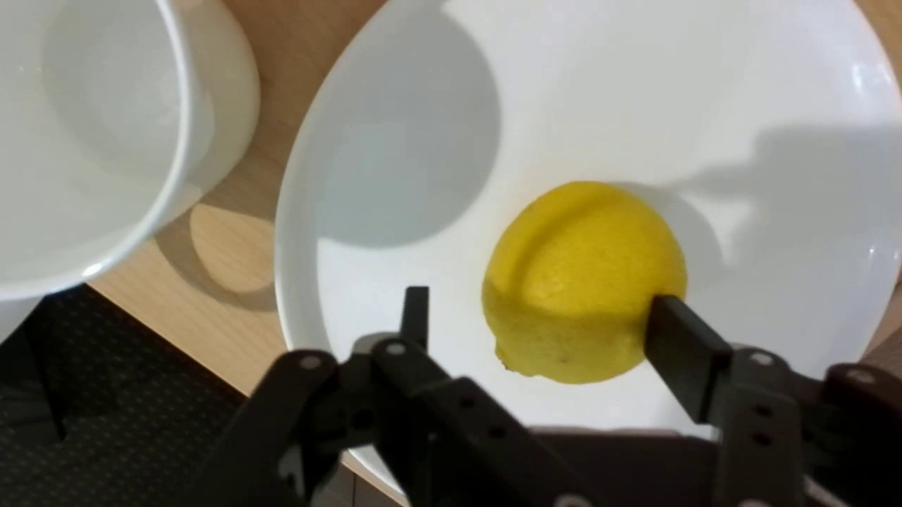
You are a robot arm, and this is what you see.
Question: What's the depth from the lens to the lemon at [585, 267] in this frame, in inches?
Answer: 7 inches

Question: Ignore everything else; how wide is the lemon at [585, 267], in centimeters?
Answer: 6 centimeters

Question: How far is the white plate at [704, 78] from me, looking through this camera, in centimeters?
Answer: 20 centimeters

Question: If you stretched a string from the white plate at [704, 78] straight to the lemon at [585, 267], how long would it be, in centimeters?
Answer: 10 centimeters

